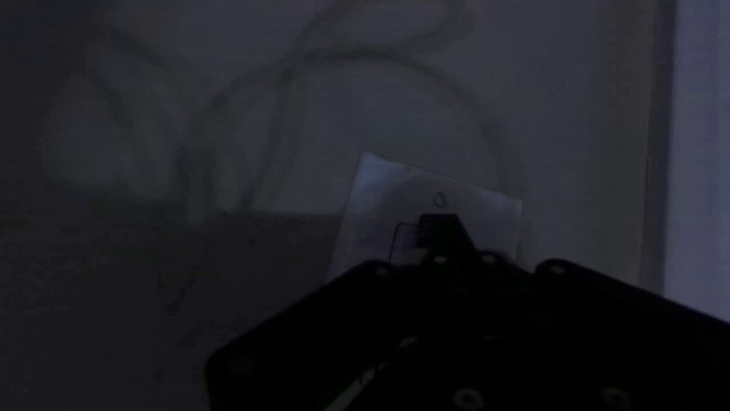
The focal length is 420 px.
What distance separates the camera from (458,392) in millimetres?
71

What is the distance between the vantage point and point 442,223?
0.529 ft

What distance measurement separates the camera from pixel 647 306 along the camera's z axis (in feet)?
0.34
